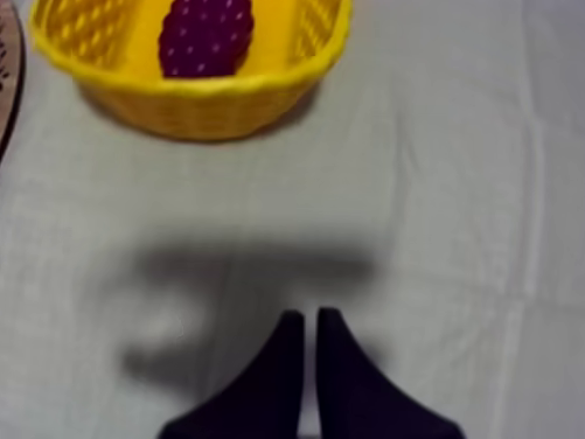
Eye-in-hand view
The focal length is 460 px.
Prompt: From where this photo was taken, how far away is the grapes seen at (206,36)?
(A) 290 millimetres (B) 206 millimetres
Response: (A) 290 millimetres

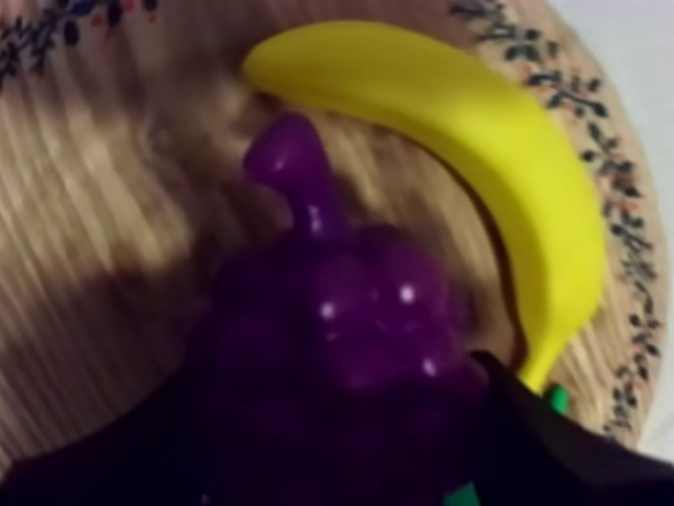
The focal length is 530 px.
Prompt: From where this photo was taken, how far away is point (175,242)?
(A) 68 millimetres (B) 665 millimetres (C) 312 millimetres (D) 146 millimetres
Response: (D) 146 millimetres

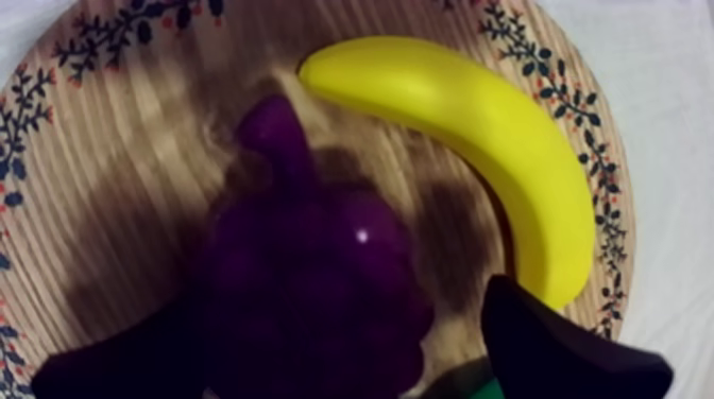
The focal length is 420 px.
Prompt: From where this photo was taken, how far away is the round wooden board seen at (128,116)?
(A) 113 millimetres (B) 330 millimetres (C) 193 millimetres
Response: (A) 113 millimetres

